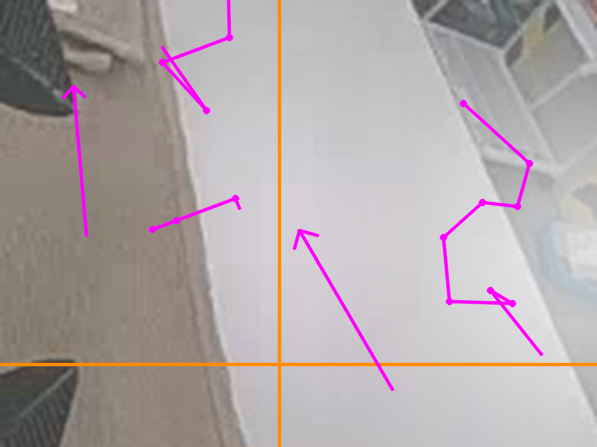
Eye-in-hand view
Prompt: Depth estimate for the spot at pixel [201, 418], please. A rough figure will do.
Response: 29 cm

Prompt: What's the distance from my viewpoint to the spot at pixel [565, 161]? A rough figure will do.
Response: 233 cm

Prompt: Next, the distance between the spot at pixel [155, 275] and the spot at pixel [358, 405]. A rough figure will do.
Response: 12 cm

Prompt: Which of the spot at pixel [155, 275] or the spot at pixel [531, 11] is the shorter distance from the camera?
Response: the spot at pixel [155, 275]

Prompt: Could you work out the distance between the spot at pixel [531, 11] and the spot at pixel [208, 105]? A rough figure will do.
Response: 246 cm

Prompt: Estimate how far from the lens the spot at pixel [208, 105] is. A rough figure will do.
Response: 43 cm

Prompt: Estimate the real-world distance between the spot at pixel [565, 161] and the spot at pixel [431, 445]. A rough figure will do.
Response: 214 cm

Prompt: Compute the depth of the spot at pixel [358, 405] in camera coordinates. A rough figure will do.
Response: 36 cm

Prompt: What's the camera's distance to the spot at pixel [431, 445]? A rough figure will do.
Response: 37 cm

